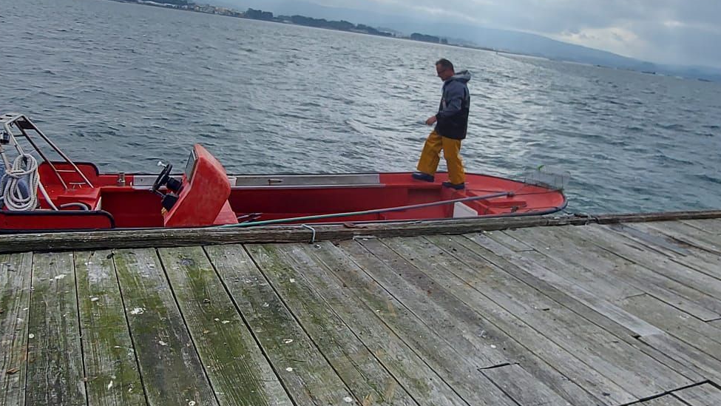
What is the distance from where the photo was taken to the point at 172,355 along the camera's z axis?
10.7ft

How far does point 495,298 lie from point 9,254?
3330 millimetres

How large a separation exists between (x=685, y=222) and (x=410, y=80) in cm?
4633

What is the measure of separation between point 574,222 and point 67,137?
1543cm

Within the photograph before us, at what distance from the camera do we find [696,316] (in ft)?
14.0

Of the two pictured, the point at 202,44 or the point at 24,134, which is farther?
the point at 202,44

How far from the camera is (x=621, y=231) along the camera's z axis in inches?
233

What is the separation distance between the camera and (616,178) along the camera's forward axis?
18.7 metres

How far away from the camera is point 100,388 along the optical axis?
2974 millimetres

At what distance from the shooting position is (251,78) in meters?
36.0

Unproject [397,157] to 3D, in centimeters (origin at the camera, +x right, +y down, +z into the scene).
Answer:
(123, -148, 1829)

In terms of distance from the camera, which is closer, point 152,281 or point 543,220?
point 152,281

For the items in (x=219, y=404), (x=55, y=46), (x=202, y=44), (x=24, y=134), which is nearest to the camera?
(x=219, y=404)

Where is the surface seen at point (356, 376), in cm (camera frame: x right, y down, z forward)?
(0, 88, 323)

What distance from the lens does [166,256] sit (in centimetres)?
442

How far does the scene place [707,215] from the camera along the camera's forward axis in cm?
675

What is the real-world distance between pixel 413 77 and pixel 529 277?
5229 cm

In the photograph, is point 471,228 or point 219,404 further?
point 471,228

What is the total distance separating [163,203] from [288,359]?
4.55m

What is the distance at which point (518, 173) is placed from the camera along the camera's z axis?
17902 mm

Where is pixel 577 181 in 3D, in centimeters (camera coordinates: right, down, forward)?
(665, -69, 1741)

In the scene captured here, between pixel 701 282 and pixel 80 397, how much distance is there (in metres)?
4.59

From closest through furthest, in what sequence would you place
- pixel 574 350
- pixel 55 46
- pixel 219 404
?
pixel 219 404
pixel 574 350
pixel 55 46
